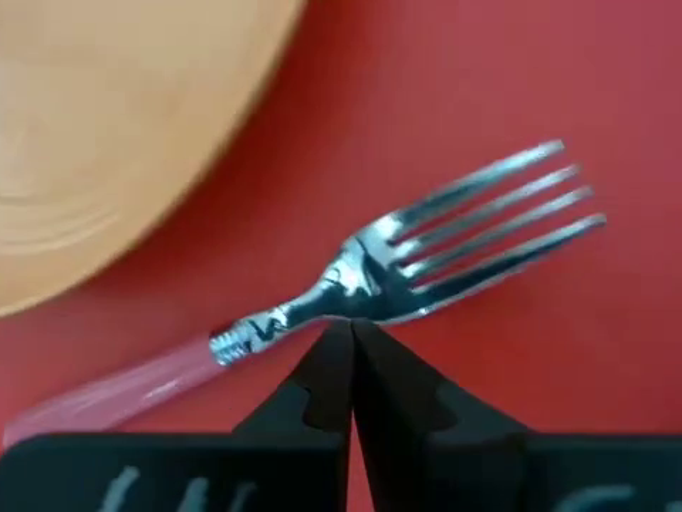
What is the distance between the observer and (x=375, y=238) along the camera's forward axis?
0.126 m

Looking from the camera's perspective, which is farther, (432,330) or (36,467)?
(432,330)

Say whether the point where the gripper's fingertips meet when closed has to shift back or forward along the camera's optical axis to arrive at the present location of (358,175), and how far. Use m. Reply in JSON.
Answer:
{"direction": "forward", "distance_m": 0.023}

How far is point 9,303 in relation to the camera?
12.4 cm

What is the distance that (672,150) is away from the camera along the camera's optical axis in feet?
0.381

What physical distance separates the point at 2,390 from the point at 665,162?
0.223 meters

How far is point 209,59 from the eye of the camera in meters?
0.133

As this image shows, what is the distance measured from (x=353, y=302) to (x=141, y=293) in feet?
0.239

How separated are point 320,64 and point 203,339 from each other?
9.0 centimetres

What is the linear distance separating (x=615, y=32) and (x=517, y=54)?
0.022 meters

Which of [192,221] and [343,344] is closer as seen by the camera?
[343,344]

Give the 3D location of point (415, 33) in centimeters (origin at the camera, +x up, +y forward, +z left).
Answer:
(6.1, 12.9, -2.0)

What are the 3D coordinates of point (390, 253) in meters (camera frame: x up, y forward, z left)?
(0.001, 0.126, -0.013)

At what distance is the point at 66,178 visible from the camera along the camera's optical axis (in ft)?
0.473

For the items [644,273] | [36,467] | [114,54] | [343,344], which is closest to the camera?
[36,467]

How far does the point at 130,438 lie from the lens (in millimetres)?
34

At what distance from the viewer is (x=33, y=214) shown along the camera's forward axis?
0.146 m

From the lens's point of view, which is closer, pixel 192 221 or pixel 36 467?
pixel 36 467

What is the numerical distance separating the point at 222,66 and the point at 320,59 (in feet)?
0.094

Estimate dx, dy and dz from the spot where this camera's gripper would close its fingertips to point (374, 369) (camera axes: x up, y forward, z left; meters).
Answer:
(0.000, -0.030, -0.005)

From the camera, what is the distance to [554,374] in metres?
0.122

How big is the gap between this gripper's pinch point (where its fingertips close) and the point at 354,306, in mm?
19

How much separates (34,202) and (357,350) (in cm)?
12.6

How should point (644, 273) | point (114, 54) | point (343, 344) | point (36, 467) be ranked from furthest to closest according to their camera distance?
1. point (114, 54)
2. point (644, 273)
3. point (343, 344)
4. point (36, 467)

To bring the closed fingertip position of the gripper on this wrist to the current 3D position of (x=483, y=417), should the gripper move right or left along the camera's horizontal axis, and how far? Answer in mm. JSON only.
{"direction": "right", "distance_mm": 18}

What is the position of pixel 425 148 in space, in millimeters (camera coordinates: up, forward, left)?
(29, 129, -23)

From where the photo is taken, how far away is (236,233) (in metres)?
0.141
